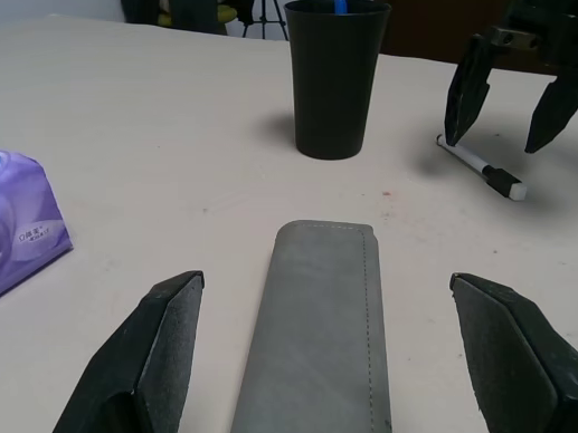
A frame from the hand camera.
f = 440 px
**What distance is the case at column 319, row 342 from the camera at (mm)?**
It's about 178 millimetres away.

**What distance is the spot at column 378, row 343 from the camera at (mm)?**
It's about 181 millimetres away.

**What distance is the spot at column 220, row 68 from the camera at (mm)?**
It's about 625 millimetres away.

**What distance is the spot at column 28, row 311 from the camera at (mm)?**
It's about 226 millimetres away.

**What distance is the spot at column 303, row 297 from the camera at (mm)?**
It's about 200 millimetres away.

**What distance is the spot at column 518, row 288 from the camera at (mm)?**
It's about 243 millimetres away.

